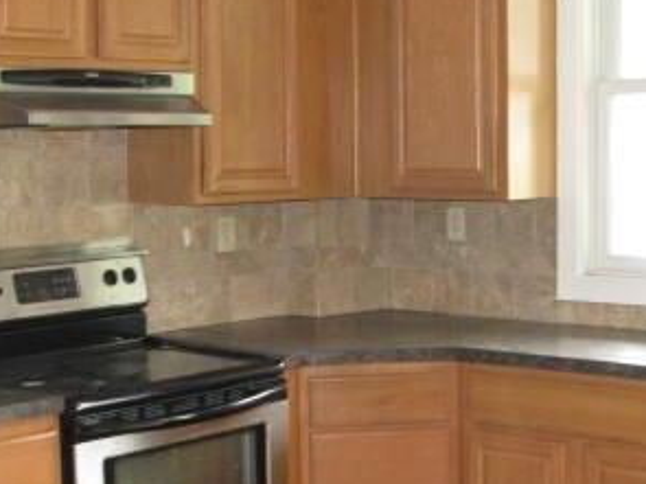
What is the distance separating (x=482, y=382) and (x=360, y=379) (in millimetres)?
355

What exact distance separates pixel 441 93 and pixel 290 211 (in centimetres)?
71

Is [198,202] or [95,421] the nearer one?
[95,421]

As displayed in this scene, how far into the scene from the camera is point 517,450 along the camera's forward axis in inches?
164

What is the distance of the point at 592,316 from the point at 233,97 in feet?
4.35

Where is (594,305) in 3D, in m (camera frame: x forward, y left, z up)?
(4.68, -0.86, -0.20)

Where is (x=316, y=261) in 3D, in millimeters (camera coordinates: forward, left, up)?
(5093, 22, -68)

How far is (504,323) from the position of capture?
480 centimetres

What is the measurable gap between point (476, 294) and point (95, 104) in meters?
1.59

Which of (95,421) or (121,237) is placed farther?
(121,237)

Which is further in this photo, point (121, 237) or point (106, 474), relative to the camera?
point (121, 237)

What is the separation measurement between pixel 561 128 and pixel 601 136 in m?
0.13

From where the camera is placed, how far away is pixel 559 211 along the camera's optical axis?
4768 millimetres

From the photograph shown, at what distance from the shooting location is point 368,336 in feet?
14.8

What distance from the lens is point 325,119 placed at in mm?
4769

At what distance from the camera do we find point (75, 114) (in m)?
3.89

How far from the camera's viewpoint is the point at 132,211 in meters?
4.55

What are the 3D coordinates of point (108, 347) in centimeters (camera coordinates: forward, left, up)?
(436, 63, -31)

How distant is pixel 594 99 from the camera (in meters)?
4.74

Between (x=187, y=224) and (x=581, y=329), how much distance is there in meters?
1.29

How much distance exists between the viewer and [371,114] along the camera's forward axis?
4.83m
